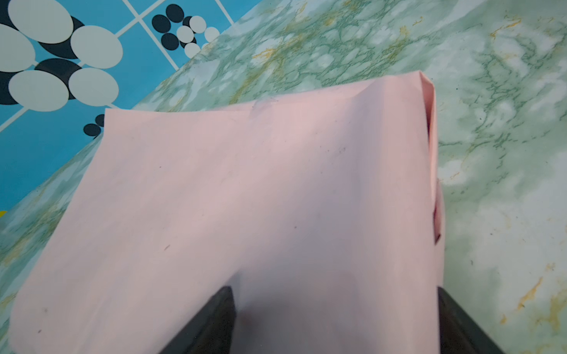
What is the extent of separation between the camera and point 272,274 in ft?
0.332

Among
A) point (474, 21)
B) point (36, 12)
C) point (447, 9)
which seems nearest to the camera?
point (474, 21)

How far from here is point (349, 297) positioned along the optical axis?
80mm

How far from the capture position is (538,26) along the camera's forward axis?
160 millimetres

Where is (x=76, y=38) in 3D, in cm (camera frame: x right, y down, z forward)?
(-27.8, -18.0, 39.9)

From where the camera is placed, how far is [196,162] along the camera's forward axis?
14.9 centimetres

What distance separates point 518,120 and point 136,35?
1.612 ft

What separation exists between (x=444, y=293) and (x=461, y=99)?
146 mm

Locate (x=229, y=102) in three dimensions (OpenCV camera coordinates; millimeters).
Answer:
(-59, -83, 313)

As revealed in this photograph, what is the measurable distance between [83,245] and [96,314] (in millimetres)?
42

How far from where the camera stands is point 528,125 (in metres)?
0.138

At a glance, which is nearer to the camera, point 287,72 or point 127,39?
point 287,72

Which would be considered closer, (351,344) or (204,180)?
(351,344)

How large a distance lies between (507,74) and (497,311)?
0.150 m

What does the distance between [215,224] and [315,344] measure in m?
0.065

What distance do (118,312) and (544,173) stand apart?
8.79 inches

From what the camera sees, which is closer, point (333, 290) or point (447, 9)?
point (333, 290)

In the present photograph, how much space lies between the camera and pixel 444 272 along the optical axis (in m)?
0.133

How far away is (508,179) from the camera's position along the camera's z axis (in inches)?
5.24

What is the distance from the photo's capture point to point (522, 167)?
132 mm

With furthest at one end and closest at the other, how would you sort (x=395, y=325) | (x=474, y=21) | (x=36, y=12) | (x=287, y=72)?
(x=36, y=12), (x=287, y=72), (x=474, y=21), (x=395, y=325)

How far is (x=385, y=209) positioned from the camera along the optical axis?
8.2cm

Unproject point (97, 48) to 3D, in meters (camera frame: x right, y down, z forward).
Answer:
(-0.262, -0.175, 0.413)
